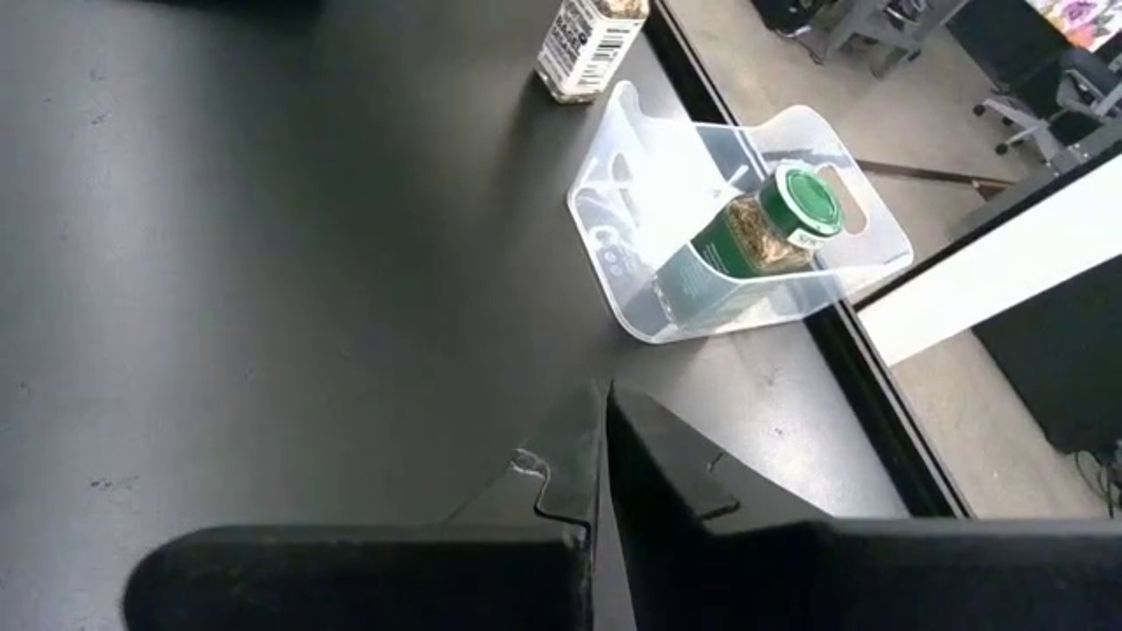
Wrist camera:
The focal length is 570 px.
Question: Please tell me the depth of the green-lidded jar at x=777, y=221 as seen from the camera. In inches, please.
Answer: 11.1 in

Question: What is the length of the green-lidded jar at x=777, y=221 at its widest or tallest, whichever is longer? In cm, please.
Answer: 10.3 cm

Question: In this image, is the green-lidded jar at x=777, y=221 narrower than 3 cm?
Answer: no

